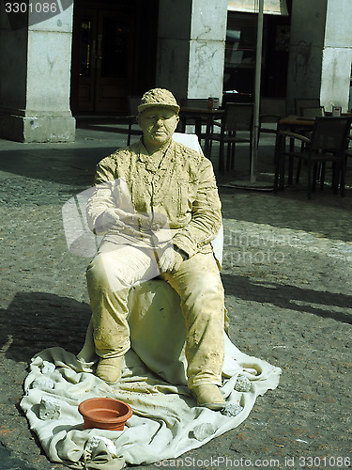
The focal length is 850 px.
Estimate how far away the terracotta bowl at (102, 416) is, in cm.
405.5
